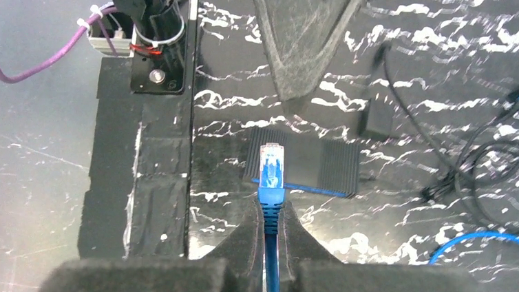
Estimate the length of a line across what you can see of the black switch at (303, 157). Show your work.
Physical size ≈ 6.8 cm
Edge pixels: (298, 189), (308, 136)
Size in the image = √((308 - 298)² + (189 - 136)²) = 54 px
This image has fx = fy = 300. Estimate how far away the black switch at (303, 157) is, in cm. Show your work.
Depth = focal length × physical size / size in the image = 300 × 6.8 / 54 = 37.8 cm
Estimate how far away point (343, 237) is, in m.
0.37
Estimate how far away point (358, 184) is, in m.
0.37
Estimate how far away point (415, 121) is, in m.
0.42
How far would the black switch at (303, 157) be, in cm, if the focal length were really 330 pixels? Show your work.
Depth = focal length × physical size / size in the image = 330 × 6.8 / 54 = 41.6 cm
